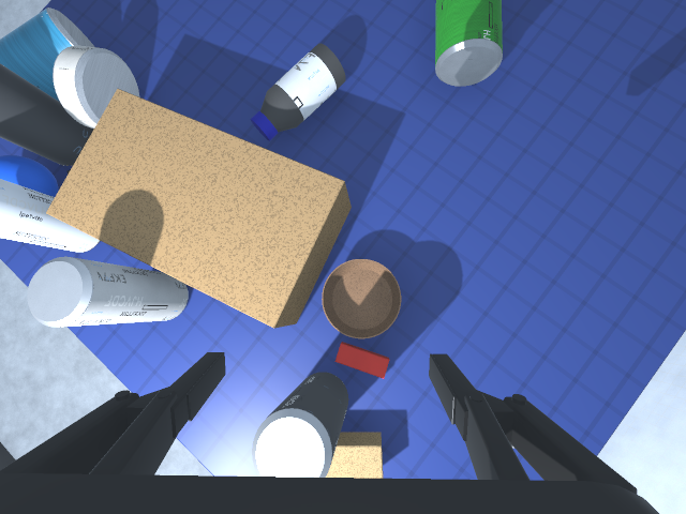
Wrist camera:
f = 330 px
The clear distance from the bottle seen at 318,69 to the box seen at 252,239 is 30 mm.
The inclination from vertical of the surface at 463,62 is 0°.
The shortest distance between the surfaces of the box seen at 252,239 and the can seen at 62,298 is 10 mm.
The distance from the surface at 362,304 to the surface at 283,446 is 162 mm.
